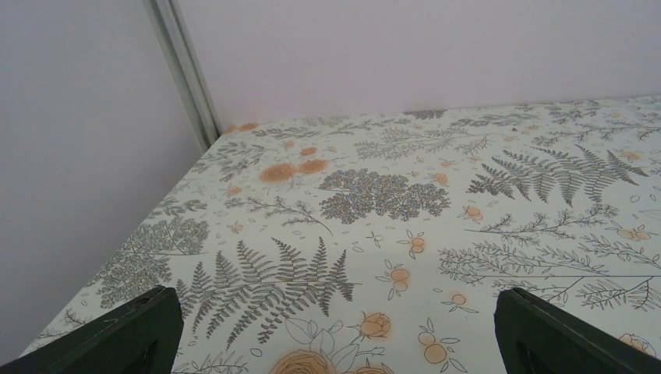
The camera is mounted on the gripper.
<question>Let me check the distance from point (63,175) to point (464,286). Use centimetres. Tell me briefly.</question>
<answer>The distance of point (63,175) from point (464,286) is about 35.0 centimetres.</answer>
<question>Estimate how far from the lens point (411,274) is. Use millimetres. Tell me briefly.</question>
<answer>Measured from the camera, point (411,274) is 243 millimetres away.</answer>
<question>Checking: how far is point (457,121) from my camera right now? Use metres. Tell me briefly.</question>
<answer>Point (457,121) sits 0.432 metres from the camera.</answer>
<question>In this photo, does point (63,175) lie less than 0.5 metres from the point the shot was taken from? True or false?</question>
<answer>True</answer>
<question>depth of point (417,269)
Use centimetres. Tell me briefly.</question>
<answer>Looking through the camera, point (417,269) is about 24.6 centimetres away.</answer>
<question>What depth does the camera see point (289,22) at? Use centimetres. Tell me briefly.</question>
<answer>The estimated depth of point (289,22) from the camera is 43.4 centimetres.</answer>
